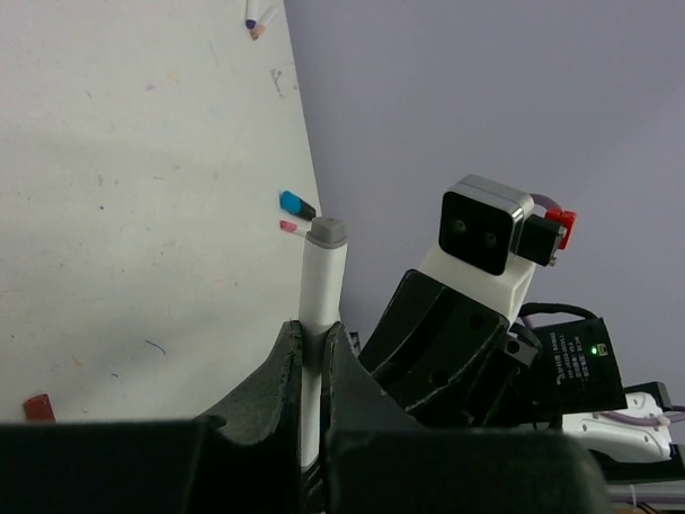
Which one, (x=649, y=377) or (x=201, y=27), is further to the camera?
(x=649, y=377)

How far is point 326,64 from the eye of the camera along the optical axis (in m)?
0.772

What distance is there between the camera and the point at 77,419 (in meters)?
0.275

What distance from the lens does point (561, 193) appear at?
690 mm

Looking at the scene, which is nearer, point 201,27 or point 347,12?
point 201,27

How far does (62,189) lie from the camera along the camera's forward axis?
0.954 feet

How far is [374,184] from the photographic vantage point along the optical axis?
776 millimetres

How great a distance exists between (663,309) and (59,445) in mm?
822

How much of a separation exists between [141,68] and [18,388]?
27.3 cm

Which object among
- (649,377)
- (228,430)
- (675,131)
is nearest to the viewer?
(228,430)

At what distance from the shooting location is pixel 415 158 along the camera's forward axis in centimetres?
75.0

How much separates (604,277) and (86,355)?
2.327ft

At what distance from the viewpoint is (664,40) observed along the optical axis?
2.030ft

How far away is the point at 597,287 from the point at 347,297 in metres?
0.420

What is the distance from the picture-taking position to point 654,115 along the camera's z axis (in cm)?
63.5

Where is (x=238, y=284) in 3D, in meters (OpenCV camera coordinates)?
(-0.112, 0.030, 0.476)

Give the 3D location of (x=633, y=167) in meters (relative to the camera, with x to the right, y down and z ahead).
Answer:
(0.441, -0.136, 0.653)

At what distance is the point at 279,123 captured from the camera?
64.7 centimetres

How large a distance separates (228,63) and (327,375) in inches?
20.46

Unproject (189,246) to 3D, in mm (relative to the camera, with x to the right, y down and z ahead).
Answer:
(-141, -10, 408)

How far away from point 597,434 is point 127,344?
397 millimetres

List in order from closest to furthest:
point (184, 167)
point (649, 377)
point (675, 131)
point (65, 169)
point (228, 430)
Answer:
point (228, 430) < point (65, 169) < point (184, 167) < point (675, 131) < point (649, 377)

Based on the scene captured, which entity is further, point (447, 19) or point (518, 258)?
point (447, 19)
